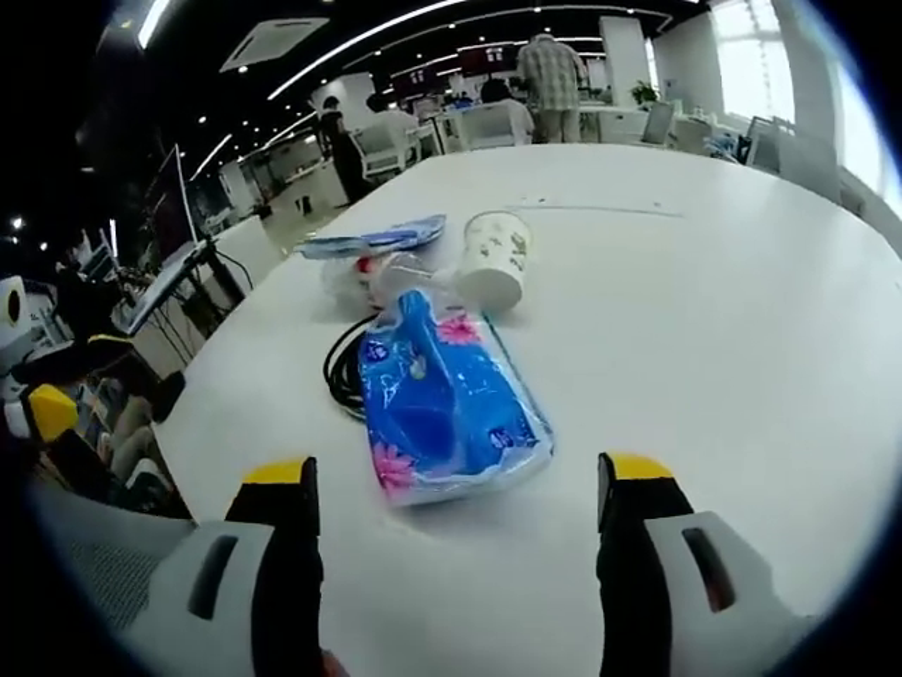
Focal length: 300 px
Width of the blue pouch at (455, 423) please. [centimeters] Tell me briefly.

The blue pouch at (455, 423): about 10 cm.

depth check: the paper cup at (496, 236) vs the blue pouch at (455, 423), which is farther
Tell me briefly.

the paper cup

